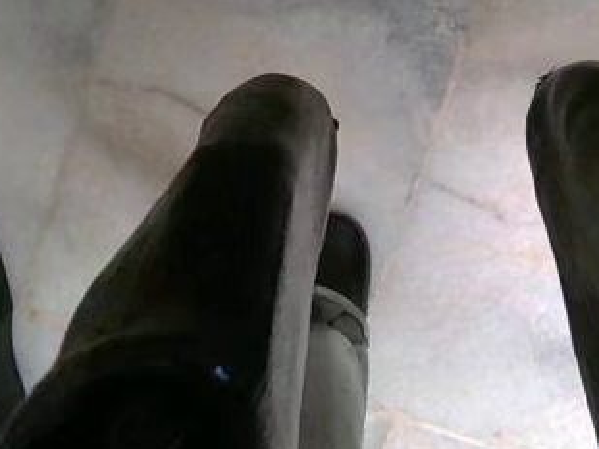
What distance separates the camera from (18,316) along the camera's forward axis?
679 mm

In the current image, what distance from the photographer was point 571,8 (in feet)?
1.950

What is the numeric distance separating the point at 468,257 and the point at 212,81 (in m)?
0.256

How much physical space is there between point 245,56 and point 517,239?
270mm

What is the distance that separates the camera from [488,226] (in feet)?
2.038

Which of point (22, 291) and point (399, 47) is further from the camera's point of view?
point (22, 291)

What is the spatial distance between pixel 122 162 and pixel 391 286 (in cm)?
24.5

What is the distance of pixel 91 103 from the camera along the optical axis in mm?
654

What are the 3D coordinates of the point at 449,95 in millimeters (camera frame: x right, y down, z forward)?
(122, -106, 614)

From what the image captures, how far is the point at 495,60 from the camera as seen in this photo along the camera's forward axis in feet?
1.989

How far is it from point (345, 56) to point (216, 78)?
0.108 metres

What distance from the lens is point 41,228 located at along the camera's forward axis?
2.194 ft

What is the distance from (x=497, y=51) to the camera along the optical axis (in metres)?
0.605

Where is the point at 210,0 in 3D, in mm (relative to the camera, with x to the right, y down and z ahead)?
(-73, -185, 633)

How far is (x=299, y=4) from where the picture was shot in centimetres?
62.4

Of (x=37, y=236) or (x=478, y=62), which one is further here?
(x=37, y=236)

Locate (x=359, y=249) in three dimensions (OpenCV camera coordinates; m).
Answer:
(0.048, 0.019, 0.625)

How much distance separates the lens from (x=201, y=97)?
64.2 cm

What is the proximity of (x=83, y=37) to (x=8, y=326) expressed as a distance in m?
0.247

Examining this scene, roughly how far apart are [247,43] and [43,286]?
0.264 m

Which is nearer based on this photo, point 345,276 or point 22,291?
point 345,276
